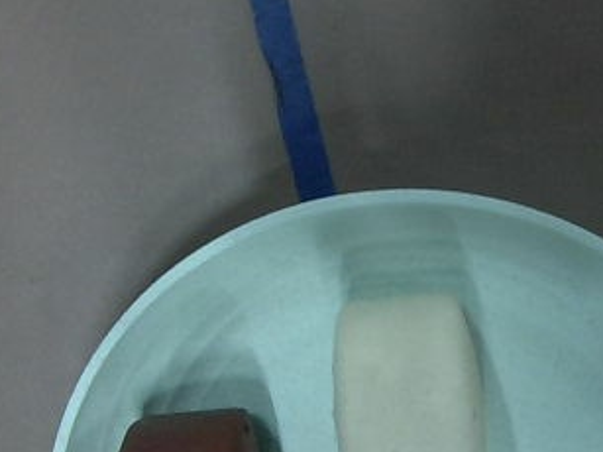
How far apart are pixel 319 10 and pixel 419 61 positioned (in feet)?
0.10

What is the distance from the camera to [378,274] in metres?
0.25

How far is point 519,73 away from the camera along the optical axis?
0.779ft

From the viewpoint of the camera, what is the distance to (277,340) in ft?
0.85

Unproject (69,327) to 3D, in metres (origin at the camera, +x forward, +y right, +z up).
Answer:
(0.272, -0.066, -0.029)

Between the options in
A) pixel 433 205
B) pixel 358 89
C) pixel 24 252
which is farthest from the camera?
pixel 24 252

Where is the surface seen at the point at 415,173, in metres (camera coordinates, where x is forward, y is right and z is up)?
(0.247, 0.031, 0.014)

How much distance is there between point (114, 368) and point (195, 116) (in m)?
0.07

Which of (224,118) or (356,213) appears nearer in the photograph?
(356,213)

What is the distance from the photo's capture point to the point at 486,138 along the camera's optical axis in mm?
242

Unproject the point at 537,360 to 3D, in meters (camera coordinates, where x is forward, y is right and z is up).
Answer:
(0.251, 0.066, -0.038)

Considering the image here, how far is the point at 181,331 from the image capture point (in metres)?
0.26

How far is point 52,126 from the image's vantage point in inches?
10.17

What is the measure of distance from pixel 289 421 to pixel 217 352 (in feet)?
0.10

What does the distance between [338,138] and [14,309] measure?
107 mm

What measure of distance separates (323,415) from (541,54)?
119 mm

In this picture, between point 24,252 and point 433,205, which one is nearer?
point 433,205

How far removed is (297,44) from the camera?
244mm

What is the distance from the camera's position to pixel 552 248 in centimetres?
22.8

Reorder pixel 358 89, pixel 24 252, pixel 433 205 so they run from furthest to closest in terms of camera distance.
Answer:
1. pixel 24 252
2. pixel 358 89
3. pixel 433 205

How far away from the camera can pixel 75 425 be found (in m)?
0.25

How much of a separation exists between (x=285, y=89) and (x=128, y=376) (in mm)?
89

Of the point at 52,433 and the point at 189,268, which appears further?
the point at 52,433
